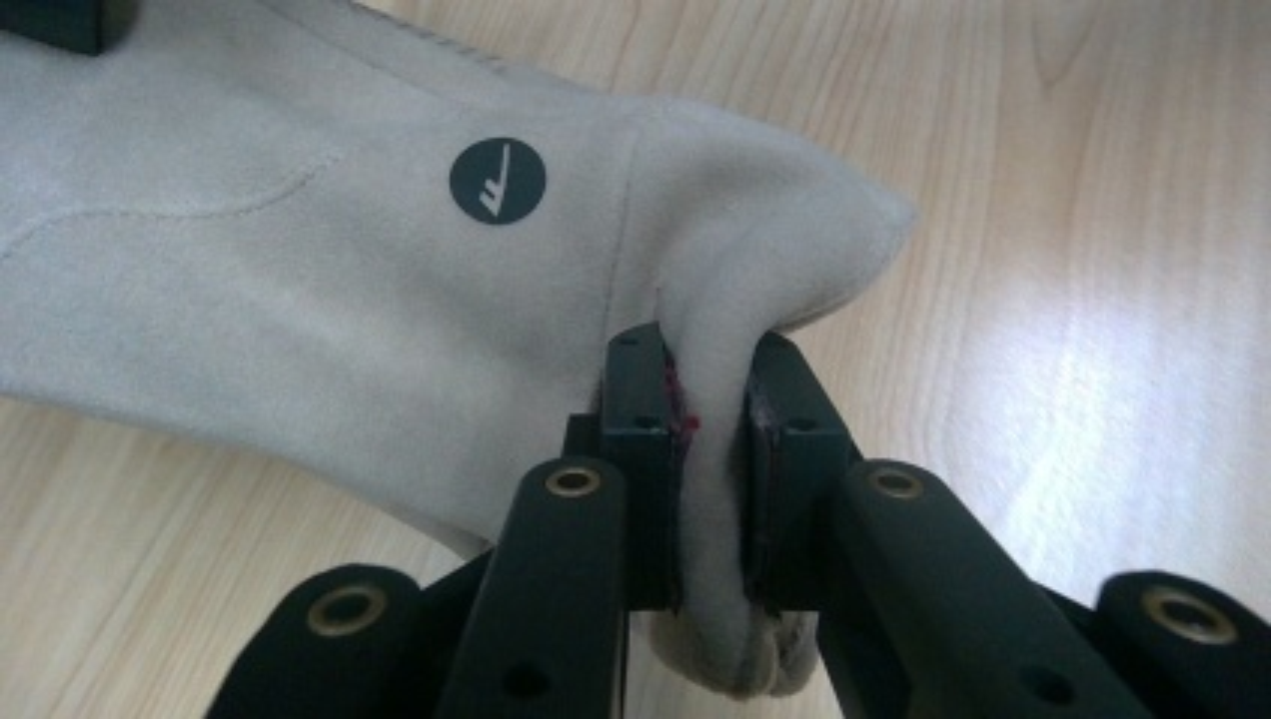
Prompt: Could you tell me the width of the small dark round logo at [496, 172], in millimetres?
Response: approximately 18 mm

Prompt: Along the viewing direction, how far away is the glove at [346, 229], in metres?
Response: approximately 0.12 m

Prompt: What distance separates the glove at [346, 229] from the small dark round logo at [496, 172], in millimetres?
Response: approximately 29 mm

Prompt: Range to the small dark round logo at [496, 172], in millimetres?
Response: approximately 122 mm

